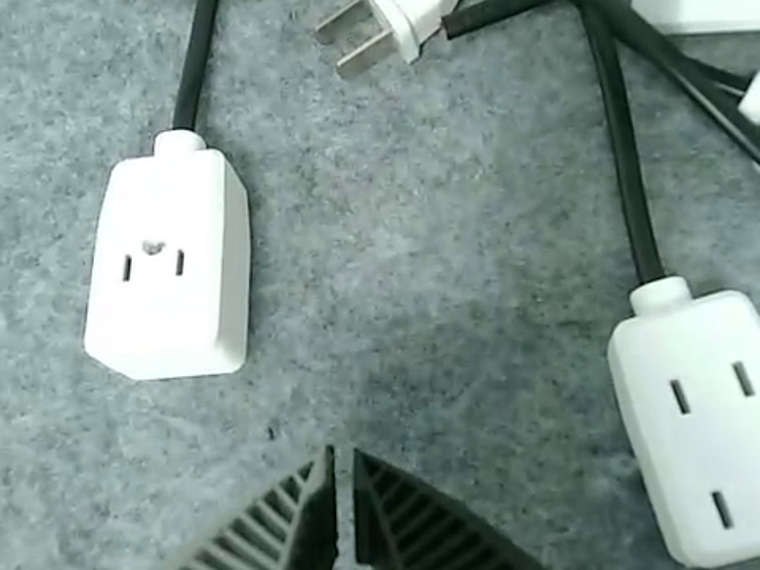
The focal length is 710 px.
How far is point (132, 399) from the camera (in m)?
0.172
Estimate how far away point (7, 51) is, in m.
0.194
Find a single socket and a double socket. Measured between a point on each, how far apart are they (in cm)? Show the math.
Single socket: pixel (165, 265), depth ≈ 15.2 cm
Double socket: pixel (727, 426), depth ≈ 13.3 cm
Gap in the image plane ≈ 11.5 cm
Depth gap = 15.2 − 13.3 = 1.9 cm
Distance = √(gap in the image plane² + depth gap²) = √(11.5² + 1.9²) = 11.7 cm
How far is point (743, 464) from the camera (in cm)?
13.0
